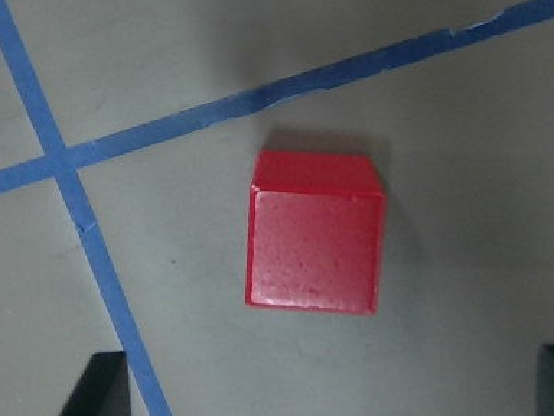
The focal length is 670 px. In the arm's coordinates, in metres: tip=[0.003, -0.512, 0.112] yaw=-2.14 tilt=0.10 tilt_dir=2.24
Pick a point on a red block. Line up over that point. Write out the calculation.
Red block: pixel (316, 202)
Where the gripper would land: (318, 234)
Gap right in the image: about -0.001 m
Gap up in the image: about 0.012 m
Image right, in the arm's axes = (cos(yaw), sin(yaw)) = (cos(-2.14), sin(-2.14)) = (-0.539, -0.842)
Image up, in the arm's axes = (-sin(yaw), cos(yaw)) = (0.842, -0.539)
Move = gap right * image right + gap up * image up = -0.001 * (-0.539, -0.842) + 0.012 * (0.842, -0.539) = (0.011, -0.006) m
New position = tip + move = (0.003, -0.512) + (0.011, -0.006) = (0.014, -0.518) m
Length of the move = sqrt(0.011^2 + (-0.006)^2) = 0.013 m
Lined up to begin with (within 0.02 m)? 0.013 < 0.02, so yes
